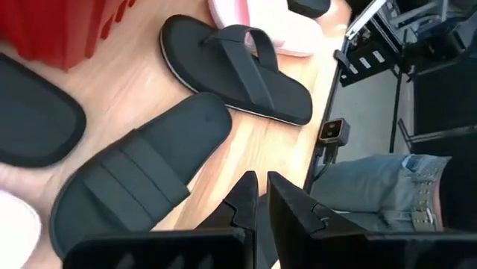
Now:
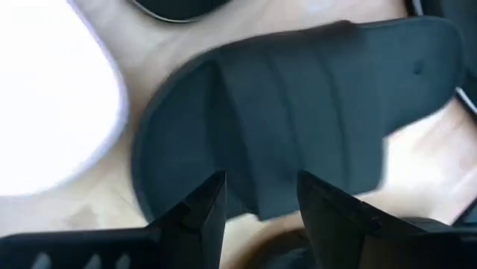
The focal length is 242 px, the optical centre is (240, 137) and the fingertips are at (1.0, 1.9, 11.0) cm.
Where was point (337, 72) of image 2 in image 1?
[138, 160]
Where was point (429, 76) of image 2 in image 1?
[215, 119]
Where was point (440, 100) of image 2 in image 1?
[228, 126]
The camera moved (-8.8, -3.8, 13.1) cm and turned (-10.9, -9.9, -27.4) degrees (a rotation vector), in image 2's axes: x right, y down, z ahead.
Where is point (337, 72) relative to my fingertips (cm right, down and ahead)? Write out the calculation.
Match in image 1: (138, 160)
Lens distortion: small
With the camera's turn undone = (138, 160) rotated by (10.9, 9.9, 27.4) degrees = (193, 77)
Parallax in x = 193 - 337 = -144 px
Pixels from centre = 193 - 240 = -47 px
Depth = (focal length * move right - pixels from centre * move ahead) / parallax = (242 * (-8.8) - (-47) * 13.1) / (-144) = (-2129.6 - (-615.7)) / (-144) = -1513.9 / (-144) = 10.5 cm
Right of the camera = (x - centre x) * depth / focal length = (337 - 240) * 10.5 / 242 = 4.2 cm
Down from the camera = (y - centre y) * depth / focal length = (72 - 137) * 10.5 / 242 = -2.8 cm
From the fingertips = (right, down, depth) - fingertips = (4.2, -2.8, 10.5) - (1.0, 1.9, 11.0) = (3.2, -4.7, -0.5) cm
Between the fingers? no
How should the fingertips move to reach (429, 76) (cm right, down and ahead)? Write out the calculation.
Match in image 1: (215, 119)
Lens distortion: small
With the camera's turn undone = (215, 119) rotated by (10.9, 9.9, 27.4) degrees = (278, 73)
Parallax in x = 278 - 429 = -151 px
Pixels from centre = 278 - 240 = 38 px
Depth = (focal length * move right - pixels from centre * move ahead) / parallax = (242 * (-8.8) - 38 * 13.1) / (-151) = (-2129.6 - 497.8) / (-151) = -2627.4 / (-151) = 17.4 cm
Right of the camera ~ 13.8 cm
Down from the camera ~ -4.4 cm
From the fingertips = (right, down, depth) - fingertips = (13.8, -4.4, 17.4) - (1.0, 1.9, 11.0) = (12.8, -6.3, 6.4) cm
Between the fingers? no
